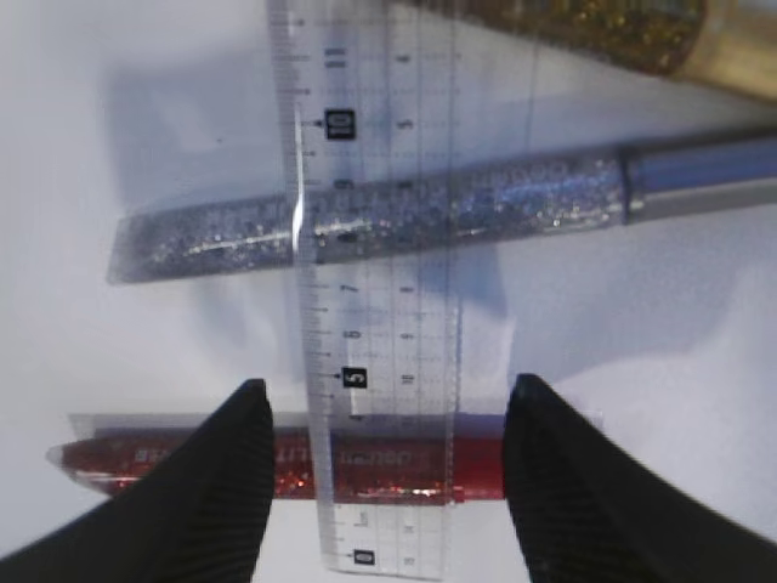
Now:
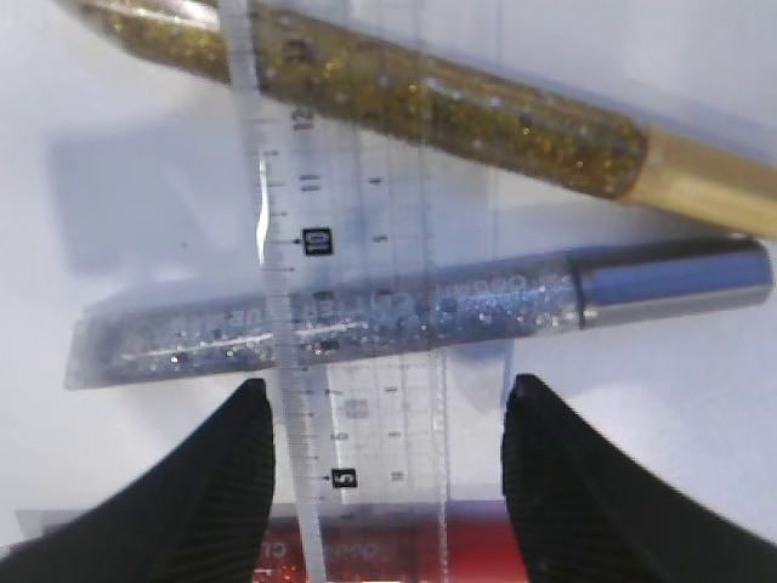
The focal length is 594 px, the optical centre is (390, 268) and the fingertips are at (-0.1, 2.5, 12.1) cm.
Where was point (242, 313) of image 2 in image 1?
[274, 206]
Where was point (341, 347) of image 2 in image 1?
[359, 241]
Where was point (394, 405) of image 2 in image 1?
[409, 306]
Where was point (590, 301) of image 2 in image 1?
[637, 190]
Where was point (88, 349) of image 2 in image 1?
[128, 245]
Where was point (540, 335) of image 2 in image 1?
[577, 231]
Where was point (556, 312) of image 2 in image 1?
[599, 202]
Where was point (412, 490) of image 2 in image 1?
[421, 394]
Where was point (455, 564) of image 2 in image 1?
[460, 474]
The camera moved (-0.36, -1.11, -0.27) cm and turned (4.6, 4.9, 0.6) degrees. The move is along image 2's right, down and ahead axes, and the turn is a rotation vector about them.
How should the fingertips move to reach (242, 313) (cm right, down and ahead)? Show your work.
Same point in image 1: (274, 206)
Lens distortion: small
Corrected for the turn = (274, 206) rotated by (-4.6, -4.9, -0.6) degrees = (221, 255)
Disparity in y = 255 − 313 = -58 px
Pixels from centre = 255 − 268 = -13 px
Depth = (focal length × move down − pixels from centre × move ahead) ÷ disparity = (594 × (-1.11) − (-13) × (-0.27)) ÷ (-58) = (-659.34 − 3.51) ÷ (-58) = -662.85 ÷ (-58) = 11.4 cm
Right of the camera = (x − centre x) × depth ÷ focal length = (242 − 390) × 11.4 ÷ 594 = -2.8 cm
Down from the camera = (y − centre y) × depth ÷ focal length = (313 − 268) × 11.4 ÷ 594 = 0.9 cm
Offset = (right, down, depth) − fingertips = (-2.8, 0.9, 11.4) − (-0.1, 2.5, 12.1) = (-2.7, -1.6, -0.7) cm
Between the fingers? no
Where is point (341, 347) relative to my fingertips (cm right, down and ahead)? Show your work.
Same point in image 1: (359, 241)
Lens distortion: small
Corrected for the turn = (359, 241) rotated by (-4.6, -4.9, -0.6) degrees = (308, 289)
Disparity in y = 289 − 347 = -58 px
Pixels from centre = 289 − 268 = 21 px
Depth = (focal length × move down − pixels from centre × move ahead) ÷ disparity = (594 × (-1.11) − 21 × (-0.27)) ÷ (-58) = (-659.34 − (-5.67)) ÷ (-58) = -653.67 ÷ (-58) = 11.3 cm
Right of the camera = (x − centre x) × depth ÷ focal length = (341 − 390) × 11.3 ÷ 594 = -0.9 cm
Down from the camera = (y − centre y) × depth ÷ focal length = (347 − 268) × 11.3 ÷ 594 = 1.5 cm
Offset = (right, down, depth) − fingertips = (-0.9, 1.5, 11.3) − (-0.1, 2.5, 12.1) = (-0.8, -1.0, -0.8) cm
Between the fingers? maybe
